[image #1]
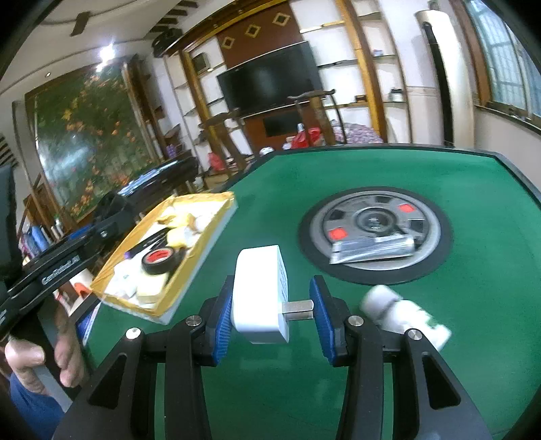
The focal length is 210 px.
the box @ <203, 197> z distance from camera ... 16.6in.
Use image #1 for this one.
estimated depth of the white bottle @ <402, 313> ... 4.9in.
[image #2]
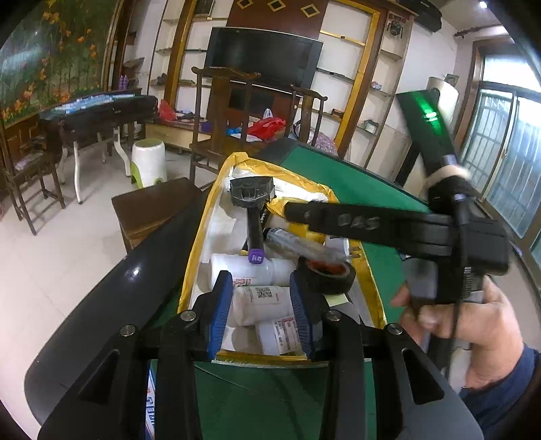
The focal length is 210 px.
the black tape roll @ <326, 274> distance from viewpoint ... 6.5in.
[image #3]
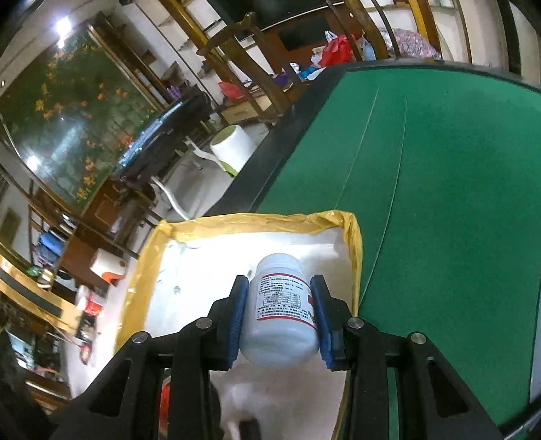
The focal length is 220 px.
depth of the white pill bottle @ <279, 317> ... 3.1in.
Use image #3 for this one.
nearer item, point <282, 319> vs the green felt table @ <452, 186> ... Point <282, 319>.
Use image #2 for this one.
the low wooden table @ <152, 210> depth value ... 25.3in.
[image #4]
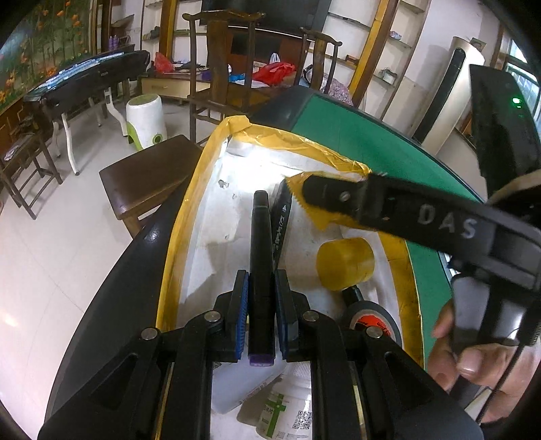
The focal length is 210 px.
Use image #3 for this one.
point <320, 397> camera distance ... 3.9in.
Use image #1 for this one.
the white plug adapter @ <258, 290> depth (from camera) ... 3.8in.
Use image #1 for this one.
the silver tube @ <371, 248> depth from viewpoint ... 8.2in.
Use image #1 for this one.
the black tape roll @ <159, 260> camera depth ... 10.4in.
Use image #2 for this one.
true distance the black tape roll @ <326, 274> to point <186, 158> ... 86.4in.
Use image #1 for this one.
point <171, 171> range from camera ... 62.2in.
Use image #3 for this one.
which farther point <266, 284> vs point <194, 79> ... Point <194, 79>.
